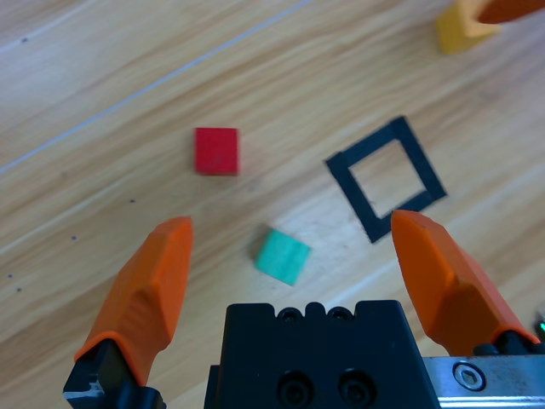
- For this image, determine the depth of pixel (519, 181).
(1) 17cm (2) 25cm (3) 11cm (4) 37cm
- (4)
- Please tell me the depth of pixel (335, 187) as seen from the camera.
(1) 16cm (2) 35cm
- (2)
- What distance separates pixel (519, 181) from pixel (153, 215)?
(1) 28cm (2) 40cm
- (2)
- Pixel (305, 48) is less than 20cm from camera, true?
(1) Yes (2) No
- (2)
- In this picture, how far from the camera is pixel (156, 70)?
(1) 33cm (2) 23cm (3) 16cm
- (1)
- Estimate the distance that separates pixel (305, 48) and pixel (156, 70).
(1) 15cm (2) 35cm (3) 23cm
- (1)
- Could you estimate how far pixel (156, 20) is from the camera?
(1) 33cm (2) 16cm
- (1)
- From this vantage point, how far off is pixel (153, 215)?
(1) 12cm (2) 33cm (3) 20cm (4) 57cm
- (2)
